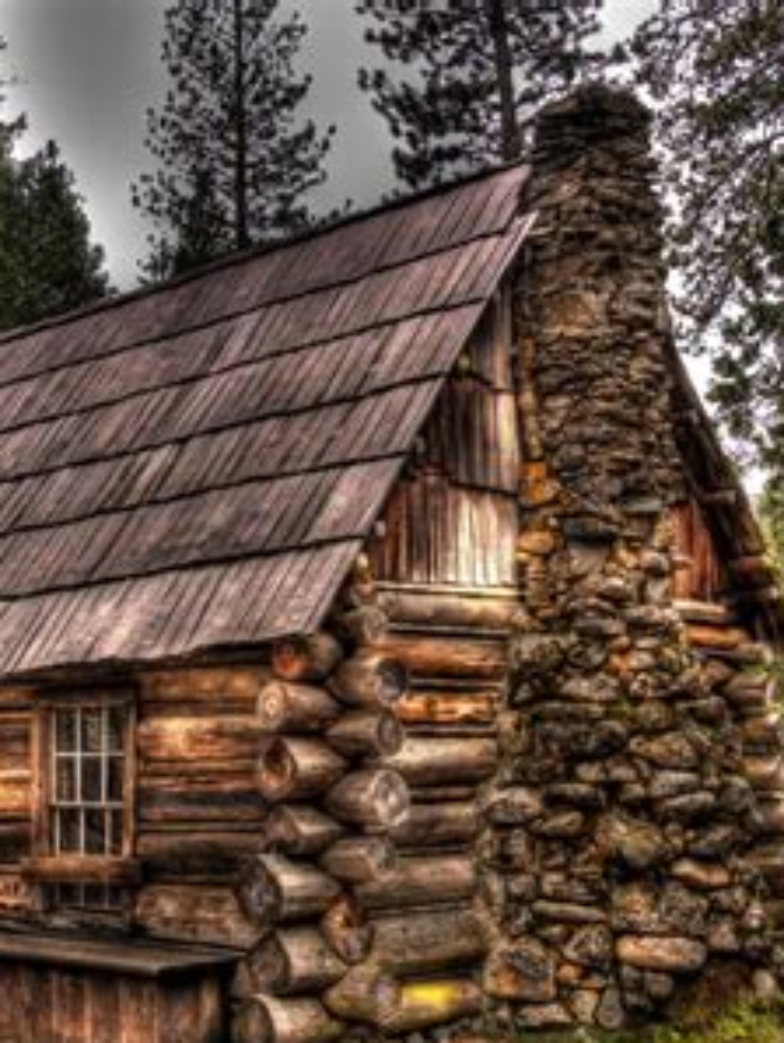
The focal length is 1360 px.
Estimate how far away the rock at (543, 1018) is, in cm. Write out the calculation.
Edge pixels: (515, 1019), (571, 1016)
Physical size ≈ 34.8 cm
Size in the image = √((571 - 515)² + (1019 - 1016)²) = 56 px
Depth = focal length · physical size / size in the image = 1360 · 34.8 / 56 = 845.1 cm
